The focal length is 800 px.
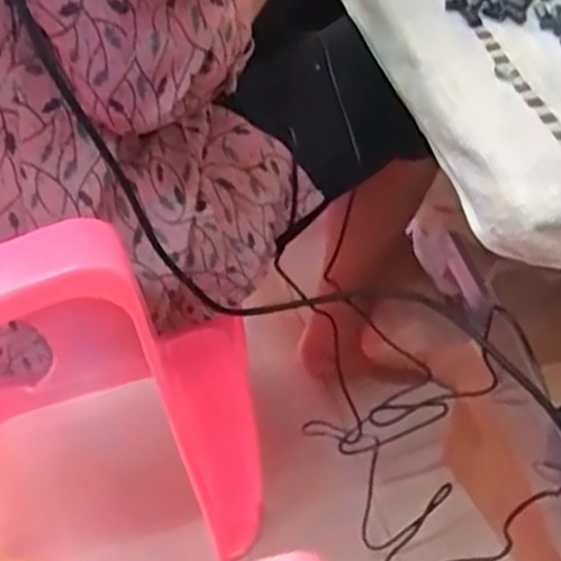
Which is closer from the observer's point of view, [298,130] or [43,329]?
[43,329]

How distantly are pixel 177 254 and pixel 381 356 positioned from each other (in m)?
0.392

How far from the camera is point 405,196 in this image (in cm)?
75.3

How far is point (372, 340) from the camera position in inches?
35.66

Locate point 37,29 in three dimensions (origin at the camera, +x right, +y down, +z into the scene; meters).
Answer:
(-0.146, -0.150, 0.463)

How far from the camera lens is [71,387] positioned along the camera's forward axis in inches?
26.20

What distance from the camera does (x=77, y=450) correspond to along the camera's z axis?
27.31 inches

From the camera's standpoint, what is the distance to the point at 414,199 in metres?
0.766

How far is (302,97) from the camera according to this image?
2.224 feet

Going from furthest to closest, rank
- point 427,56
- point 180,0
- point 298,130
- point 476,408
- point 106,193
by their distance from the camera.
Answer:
point 476,408 → point 298,130 → point 427,56 → point 106,193 → point 180,0

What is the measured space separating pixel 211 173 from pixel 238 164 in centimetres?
2.2

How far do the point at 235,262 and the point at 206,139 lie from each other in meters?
0.098

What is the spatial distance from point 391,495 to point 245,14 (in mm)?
590

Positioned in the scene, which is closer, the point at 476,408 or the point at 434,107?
the point at 434,107

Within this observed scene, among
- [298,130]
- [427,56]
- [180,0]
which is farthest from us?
[298,130]

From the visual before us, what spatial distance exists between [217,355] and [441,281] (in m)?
0.424

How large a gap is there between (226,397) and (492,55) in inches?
14.40

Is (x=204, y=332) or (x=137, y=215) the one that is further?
(x=204, y=332)

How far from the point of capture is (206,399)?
2.349 ft

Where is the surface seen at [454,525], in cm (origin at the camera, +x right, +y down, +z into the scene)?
(19.0, 26.7, 90.9)

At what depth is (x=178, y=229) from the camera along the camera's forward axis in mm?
581

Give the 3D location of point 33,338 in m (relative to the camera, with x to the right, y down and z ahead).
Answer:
(-0.189, 0.045, 0.610)

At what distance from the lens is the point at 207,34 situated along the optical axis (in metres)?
0.482
